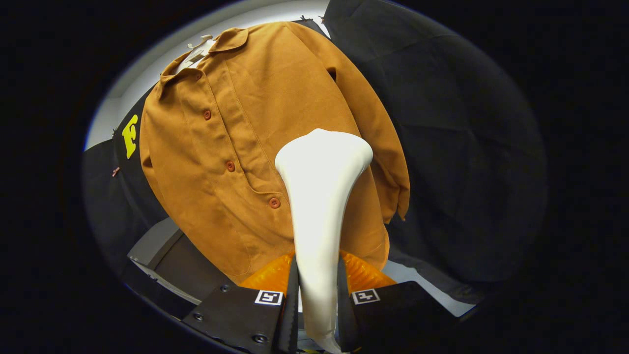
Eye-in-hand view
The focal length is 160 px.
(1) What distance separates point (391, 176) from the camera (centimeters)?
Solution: That's 25.6 centimeters.
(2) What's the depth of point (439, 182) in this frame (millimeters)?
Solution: 475 millimeters or so.
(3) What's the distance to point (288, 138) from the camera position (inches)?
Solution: Estimated at 7.7 inches.
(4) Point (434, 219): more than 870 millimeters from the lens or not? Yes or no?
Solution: no
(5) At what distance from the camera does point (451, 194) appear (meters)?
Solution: The camera is 0.442 meters from point (451, 194).
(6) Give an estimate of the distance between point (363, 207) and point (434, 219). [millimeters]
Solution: 560 millimeters
